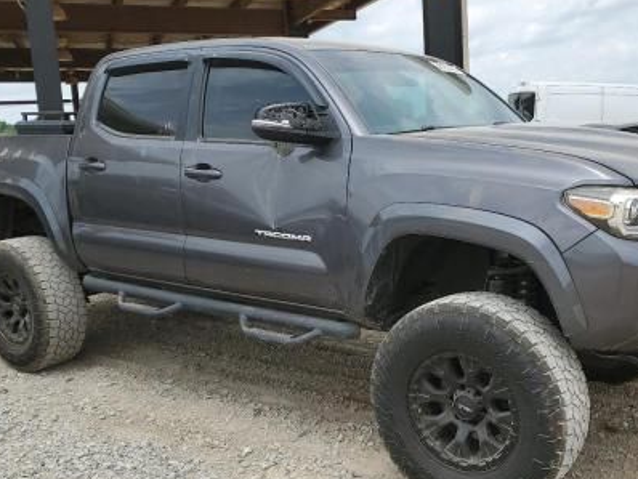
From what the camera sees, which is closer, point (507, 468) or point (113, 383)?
point (507, 468)

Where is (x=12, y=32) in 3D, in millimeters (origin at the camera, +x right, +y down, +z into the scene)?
(-5388, -3641, 14689)

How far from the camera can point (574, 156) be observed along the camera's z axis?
292 cm

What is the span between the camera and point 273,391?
4.54 m

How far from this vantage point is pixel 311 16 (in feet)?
45.7

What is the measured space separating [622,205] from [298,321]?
1.63 meters

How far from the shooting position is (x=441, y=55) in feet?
31.3

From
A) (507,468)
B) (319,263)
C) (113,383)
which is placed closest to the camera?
(507,468)

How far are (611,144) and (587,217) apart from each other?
0.49 metres

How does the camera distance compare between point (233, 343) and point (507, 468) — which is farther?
point (233, 343)

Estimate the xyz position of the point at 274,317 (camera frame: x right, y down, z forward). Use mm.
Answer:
(-209, 378, 3826)

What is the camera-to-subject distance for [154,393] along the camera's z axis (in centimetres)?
460

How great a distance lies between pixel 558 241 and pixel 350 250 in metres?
0.95

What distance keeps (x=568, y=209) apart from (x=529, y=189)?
0.17 metres

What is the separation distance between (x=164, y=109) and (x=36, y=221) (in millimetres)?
1796

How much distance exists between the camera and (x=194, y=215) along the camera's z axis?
13.3 feet

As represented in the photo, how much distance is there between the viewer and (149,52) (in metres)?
4.59

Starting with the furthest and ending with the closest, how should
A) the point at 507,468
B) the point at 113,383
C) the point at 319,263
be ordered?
1. the point at 113,383
2. the point at 319,263
3. the point at 507,468

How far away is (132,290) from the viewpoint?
15.2 ft

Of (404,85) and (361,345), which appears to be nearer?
(404,85)

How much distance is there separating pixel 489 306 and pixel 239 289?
146cm

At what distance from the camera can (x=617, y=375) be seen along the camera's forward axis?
164 inches

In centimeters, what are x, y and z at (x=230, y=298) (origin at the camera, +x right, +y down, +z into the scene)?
(-45, 31, 411)
